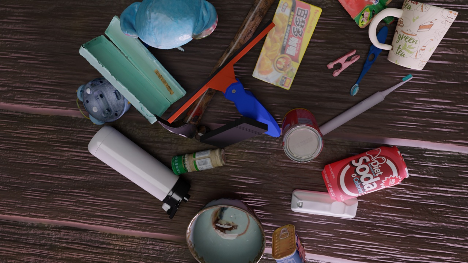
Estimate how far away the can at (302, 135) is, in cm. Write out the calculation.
Endpoints: (302, 108), (302, 162)
Actual size ≈ 9.8 cm
Size in the image = 162 - 108 = 54 px
Focal length ≈ 340 px
Depth = focal length * actual size / size in the image = 340 * 9.8 / 54 = 61.7 cm
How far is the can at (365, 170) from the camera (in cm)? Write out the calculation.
Endpoints: (325, 186), (403, 160)
Actual size ≈ 15.7 cm
Size in the image = sqrt((403 - 325)^2 + (186 - 160)^2) = 82 px
Depth = focal length * actual size / size in the image = 340 * 15.7 / 82 = 65.1 cm
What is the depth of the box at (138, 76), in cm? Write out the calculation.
Endpoints: (94, 38), (164, 112)
Actual size ≈ 18.9 cm
Size in the image = sqrt((164 - 94)^2 + (112 - 38)^2) = 102 px
Depth = focal length * actual size / size in the image = 340 * 18.9 / 102 = 63.0 cm
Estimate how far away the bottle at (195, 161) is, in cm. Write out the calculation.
Endpoints: (171, 166), (225, 156)
Actual size ≈ 11.4 cm
Size in the image = sqrt((225 - 171)^2 + (166 - 156)^2) = 55 px
Depth = focal length * actual size / size in the image = 340 * 11.4 / 55 = 70.5 cm
